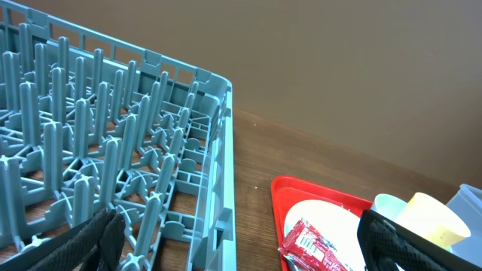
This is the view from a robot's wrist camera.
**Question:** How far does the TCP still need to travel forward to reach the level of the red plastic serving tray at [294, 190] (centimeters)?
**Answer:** Roughly 26.3 cm.

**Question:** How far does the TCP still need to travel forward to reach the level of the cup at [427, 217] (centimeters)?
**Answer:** Roughly 19.1 cm.

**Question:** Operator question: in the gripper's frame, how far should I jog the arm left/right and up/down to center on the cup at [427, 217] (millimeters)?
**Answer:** Right by 268 mm, down by 187 mm.

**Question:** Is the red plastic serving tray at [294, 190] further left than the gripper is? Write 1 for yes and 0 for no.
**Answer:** 0

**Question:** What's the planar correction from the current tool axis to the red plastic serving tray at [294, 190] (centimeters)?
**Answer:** Right by 9.0 cm, down by 19.5 cm.

